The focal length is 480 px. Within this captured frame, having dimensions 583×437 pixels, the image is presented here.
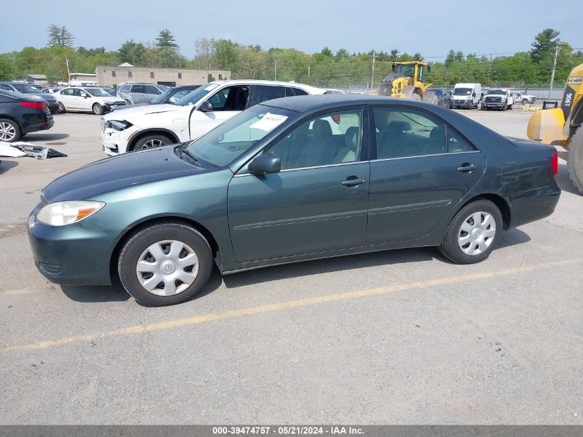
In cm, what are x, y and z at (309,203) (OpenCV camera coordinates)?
(15, -13, 401)

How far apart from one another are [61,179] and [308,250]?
90.2 inches

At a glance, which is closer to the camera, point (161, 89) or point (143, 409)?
point (143, 409)

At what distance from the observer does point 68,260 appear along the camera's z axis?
3604 mm

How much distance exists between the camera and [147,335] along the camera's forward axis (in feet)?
11.4

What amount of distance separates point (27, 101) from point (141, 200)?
36.5ft

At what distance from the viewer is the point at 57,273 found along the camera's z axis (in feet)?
12.0

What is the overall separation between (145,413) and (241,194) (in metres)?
1.77

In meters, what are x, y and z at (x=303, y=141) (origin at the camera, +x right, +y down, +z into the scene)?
(0.11, -0.66, 4.10)

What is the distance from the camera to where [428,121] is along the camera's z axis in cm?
459

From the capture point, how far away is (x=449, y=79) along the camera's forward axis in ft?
226

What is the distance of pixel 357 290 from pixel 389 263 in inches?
30.0

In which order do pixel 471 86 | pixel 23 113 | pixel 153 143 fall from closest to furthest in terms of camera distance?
pixel 153 143
pixel 23 113
pixel 471 86

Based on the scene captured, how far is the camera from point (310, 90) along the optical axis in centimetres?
896

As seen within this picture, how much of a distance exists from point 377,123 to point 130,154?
245 cm

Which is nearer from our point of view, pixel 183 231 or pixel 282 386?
pixel 282 386

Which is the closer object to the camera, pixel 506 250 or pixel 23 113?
pixel 506 250

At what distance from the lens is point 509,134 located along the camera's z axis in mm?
17188

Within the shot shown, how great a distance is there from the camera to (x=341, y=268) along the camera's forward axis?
15.5ft

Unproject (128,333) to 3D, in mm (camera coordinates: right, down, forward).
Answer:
(-1183, 832, 3506)

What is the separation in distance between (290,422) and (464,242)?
2.88 metres

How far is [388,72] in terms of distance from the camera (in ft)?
220

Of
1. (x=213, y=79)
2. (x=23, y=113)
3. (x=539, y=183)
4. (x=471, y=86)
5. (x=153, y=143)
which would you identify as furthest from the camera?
(x=213, y=79)
